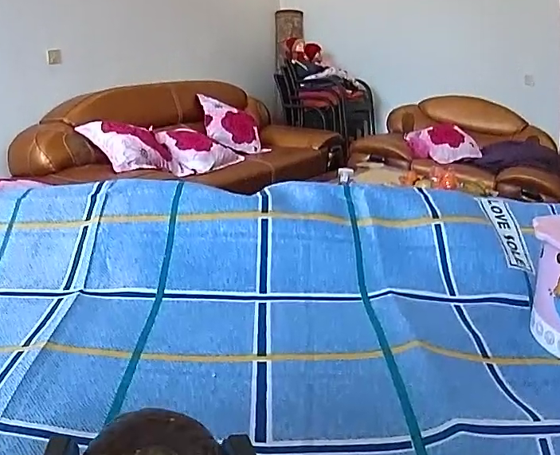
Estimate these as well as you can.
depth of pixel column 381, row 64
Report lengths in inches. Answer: The camera is 161.0 inches from pixel column 381, row 64.
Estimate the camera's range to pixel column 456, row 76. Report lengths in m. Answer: 3.809 metres.
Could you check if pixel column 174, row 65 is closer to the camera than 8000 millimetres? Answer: yes
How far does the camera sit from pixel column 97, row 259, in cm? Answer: 37.7 centimetres or so.
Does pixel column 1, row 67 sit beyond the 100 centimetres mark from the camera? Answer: yes
